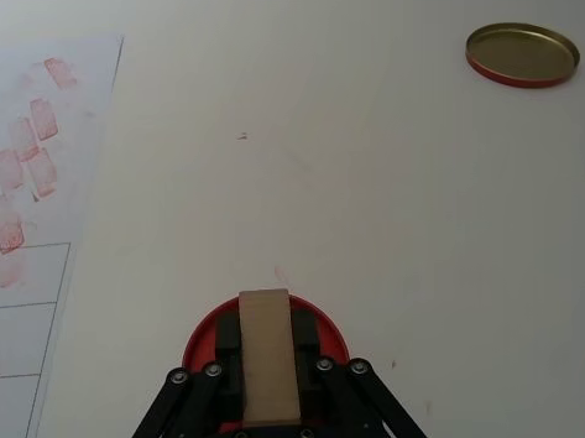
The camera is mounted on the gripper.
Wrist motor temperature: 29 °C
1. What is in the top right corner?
It is a round metal lid with a gold-coloured inside.
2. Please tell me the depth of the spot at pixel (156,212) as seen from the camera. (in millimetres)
251
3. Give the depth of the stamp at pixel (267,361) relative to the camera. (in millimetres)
155
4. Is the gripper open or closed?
Closed on an object
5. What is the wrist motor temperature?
The wrist motor temperature is 29 °C.
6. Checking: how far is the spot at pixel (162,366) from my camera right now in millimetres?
203
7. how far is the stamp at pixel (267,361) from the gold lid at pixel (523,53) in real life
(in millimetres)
269
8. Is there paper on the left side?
Yes, there is
